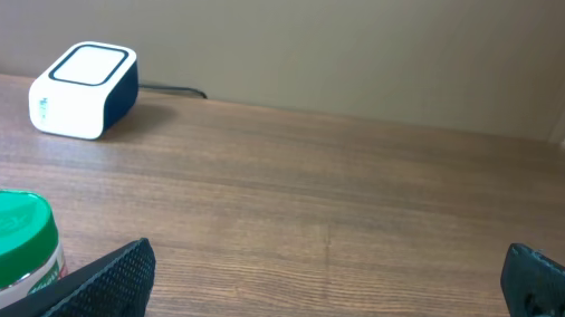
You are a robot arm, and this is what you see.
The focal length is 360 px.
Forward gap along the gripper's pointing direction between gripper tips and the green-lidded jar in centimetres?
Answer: Around 8.0 cm to go.
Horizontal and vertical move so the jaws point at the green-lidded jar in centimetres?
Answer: About 17.5 cm to the left and 8.4 cm down.
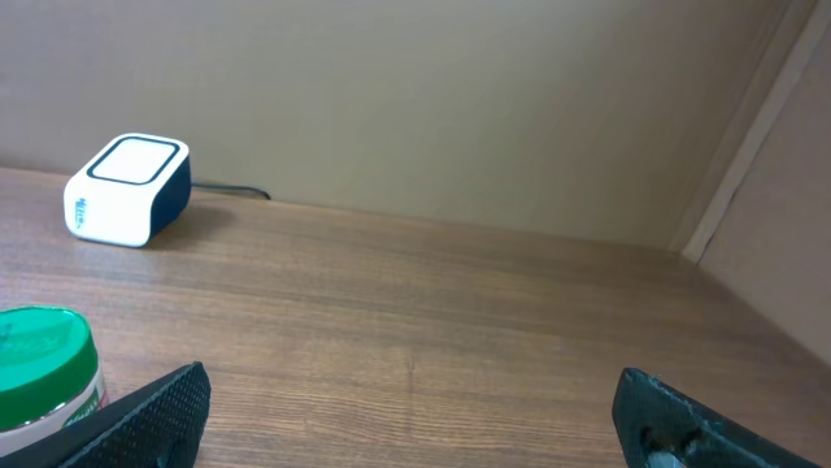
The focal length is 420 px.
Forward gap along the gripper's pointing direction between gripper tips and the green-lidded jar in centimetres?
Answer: Around 8.0 cm to go.
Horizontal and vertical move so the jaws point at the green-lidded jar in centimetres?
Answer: About 17.5 cm to the left and 8.4 cm down.
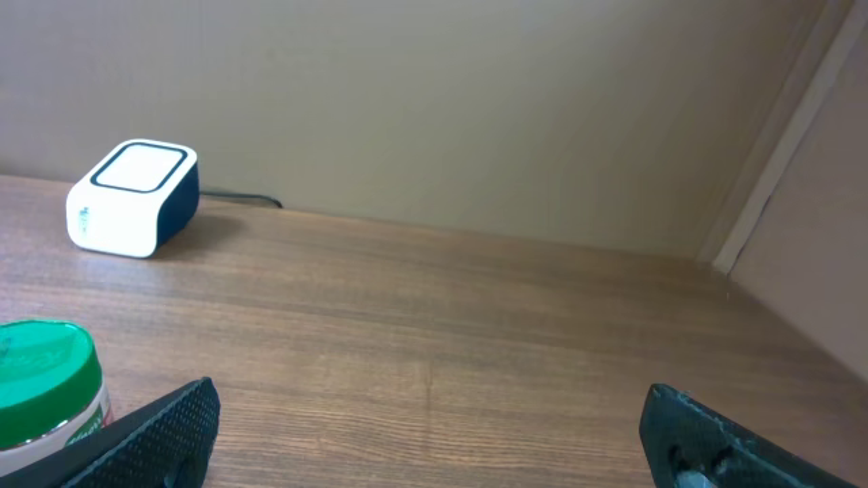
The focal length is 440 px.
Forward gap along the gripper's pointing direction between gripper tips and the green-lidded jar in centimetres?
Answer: Around 8.0 cm to go.
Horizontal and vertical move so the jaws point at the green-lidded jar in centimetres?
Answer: About 17.5 cm to the left and 8.4 cm down.
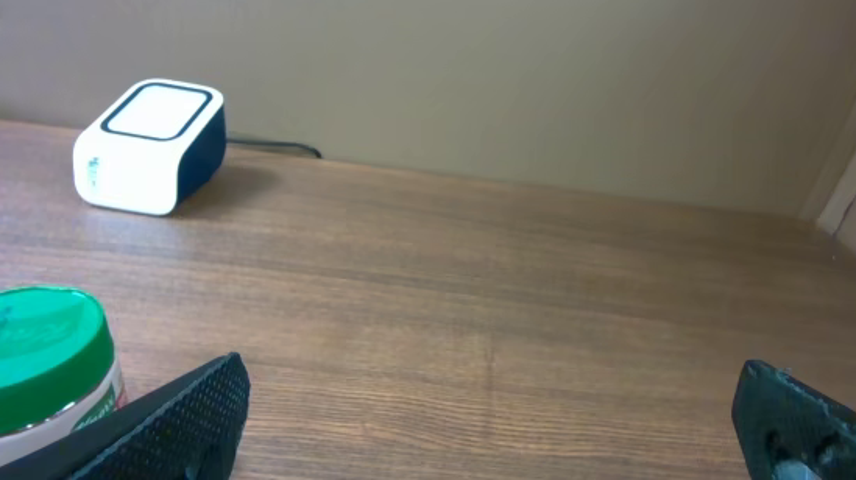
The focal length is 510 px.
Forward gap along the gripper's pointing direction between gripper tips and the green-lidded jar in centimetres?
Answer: Around 8.0 cm to go.
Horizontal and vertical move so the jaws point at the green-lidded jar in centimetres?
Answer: About 17.5 cm to the left and 8.4 cm down.
